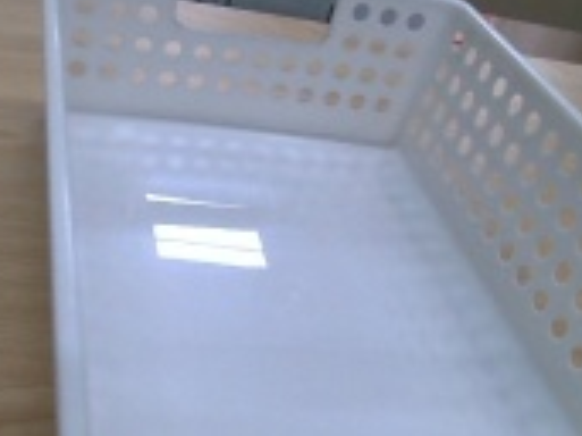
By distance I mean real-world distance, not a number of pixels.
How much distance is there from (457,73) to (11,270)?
0.774ft

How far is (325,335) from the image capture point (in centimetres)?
28.9

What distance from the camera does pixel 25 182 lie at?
0.311 metres

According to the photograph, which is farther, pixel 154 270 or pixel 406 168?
pixel 406 168

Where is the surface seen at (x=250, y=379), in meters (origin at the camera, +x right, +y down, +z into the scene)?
(-0.015, 0.057, 0.259)

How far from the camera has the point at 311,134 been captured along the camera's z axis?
41.0 centimetres

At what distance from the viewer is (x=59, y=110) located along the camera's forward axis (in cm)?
20.9

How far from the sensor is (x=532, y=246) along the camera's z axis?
0.322 meters

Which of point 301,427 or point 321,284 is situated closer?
point 301,427

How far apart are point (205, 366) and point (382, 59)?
0.211m

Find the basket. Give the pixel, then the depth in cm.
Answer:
(512, 168), 34.0 cm

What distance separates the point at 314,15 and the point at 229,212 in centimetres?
11.7

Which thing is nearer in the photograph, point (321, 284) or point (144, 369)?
point (144, 369)

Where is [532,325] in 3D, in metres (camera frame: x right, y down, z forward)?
(0.097, 0.044, 0.315)

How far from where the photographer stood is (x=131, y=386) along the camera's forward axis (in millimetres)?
240

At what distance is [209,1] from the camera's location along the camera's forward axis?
0.458m

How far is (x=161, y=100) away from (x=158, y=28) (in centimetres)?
3.6

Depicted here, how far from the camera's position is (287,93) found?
1.294 feet
